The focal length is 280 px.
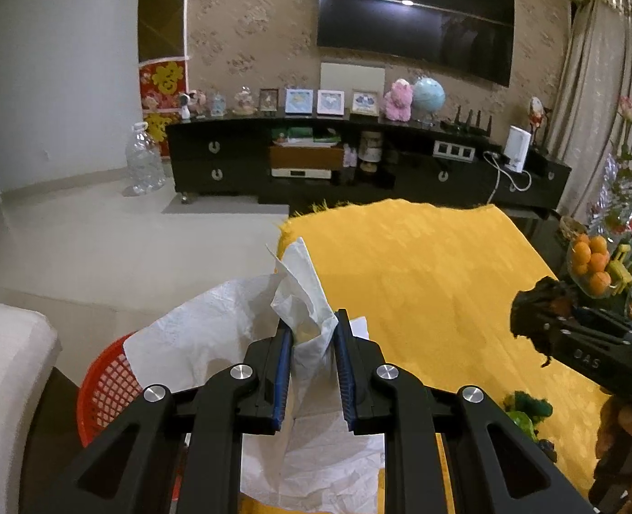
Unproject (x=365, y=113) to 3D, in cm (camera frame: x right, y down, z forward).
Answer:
(22.3, -63.7, 112.7)

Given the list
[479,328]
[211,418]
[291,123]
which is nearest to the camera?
[211,418]

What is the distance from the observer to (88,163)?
4.980 feet

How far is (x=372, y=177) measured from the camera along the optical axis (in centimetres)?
139.5

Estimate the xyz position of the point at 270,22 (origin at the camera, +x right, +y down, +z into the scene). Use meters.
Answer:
(-0.240, -1.258, 1.108)

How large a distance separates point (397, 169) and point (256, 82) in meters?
0.920

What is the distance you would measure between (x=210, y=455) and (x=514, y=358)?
389mm

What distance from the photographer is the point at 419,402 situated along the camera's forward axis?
0.063 m

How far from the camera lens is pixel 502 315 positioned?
0.348 m

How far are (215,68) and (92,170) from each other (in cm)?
125.2

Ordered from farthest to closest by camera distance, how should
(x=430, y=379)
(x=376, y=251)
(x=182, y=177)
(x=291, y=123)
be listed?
(x=182, y=177) > (x=291, y=123) > (x=376, y=251) > (x=430, y=379)

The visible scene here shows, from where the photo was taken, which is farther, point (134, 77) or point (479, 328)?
point (134, 77)

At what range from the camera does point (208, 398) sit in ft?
0.211

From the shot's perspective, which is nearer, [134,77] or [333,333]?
[333,333]

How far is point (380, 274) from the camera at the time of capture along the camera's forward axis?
412 millimetres

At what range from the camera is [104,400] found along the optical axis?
23.2 cm

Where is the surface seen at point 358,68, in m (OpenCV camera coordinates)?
(0.237, -1.035, 1.284)

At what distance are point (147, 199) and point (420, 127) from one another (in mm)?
1478

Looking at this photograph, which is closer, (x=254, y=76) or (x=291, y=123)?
(x=291, y=123)

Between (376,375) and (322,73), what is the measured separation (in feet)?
5.272

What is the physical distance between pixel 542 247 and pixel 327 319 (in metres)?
0.669

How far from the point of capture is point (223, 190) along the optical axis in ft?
4.198

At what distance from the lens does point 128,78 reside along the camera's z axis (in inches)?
46.72
